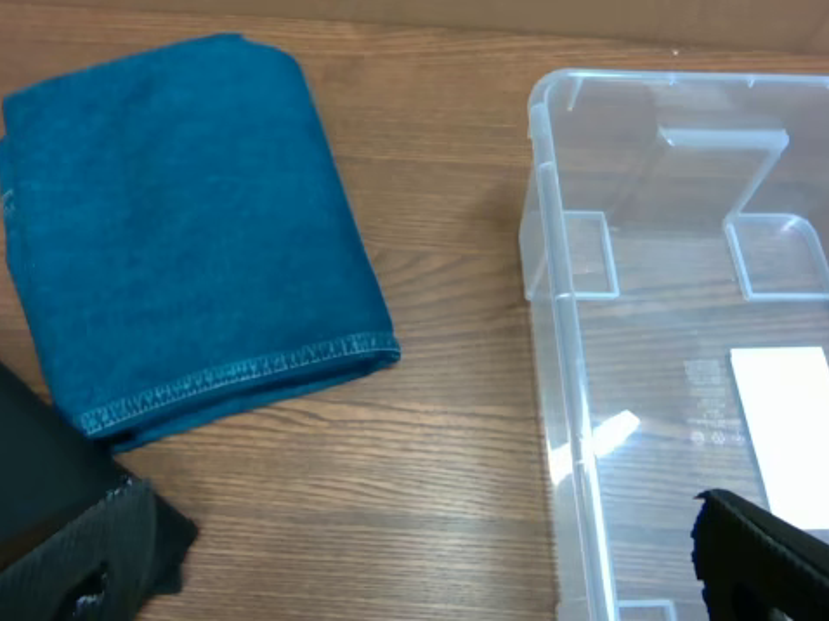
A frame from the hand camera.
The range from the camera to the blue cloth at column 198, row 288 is 35.6 centimetres.
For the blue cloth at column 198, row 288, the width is 22.2 centimetres.
